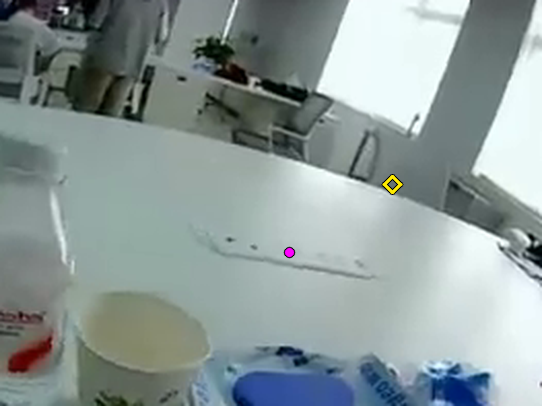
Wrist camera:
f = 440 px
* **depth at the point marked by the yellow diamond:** 355 cm
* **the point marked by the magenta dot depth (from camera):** 60 cm
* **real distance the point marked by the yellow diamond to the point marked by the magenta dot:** 313 cm
